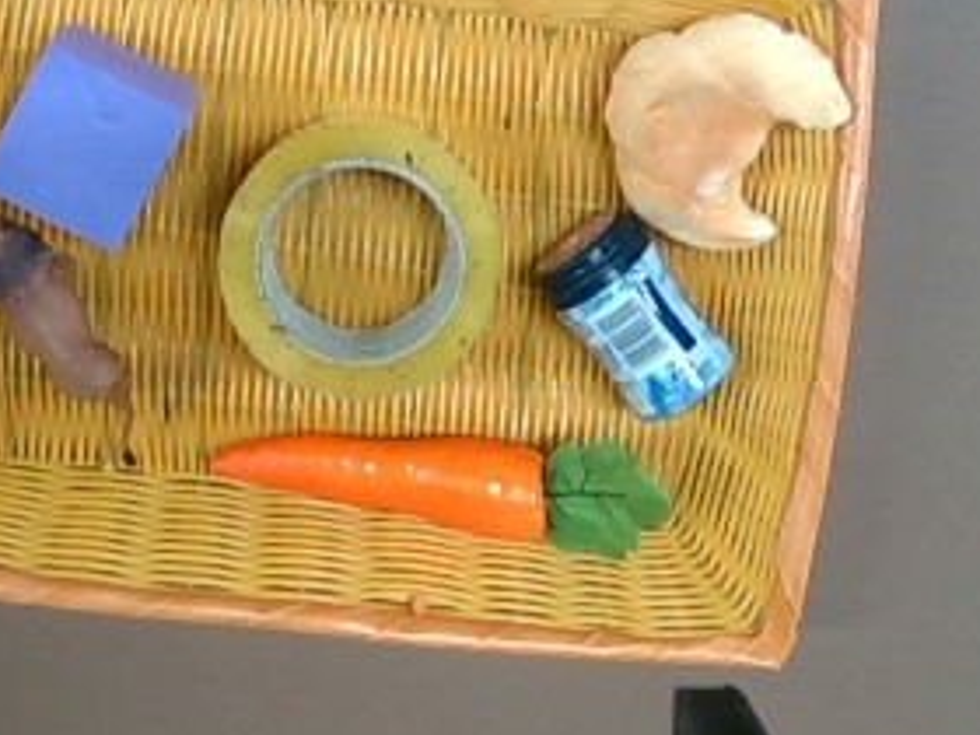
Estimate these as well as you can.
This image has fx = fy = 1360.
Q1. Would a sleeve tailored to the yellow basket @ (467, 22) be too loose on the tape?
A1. yes

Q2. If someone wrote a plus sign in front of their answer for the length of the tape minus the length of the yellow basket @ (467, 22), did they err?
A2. yes

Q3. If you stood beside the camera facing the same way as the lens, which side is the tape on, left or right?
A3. left

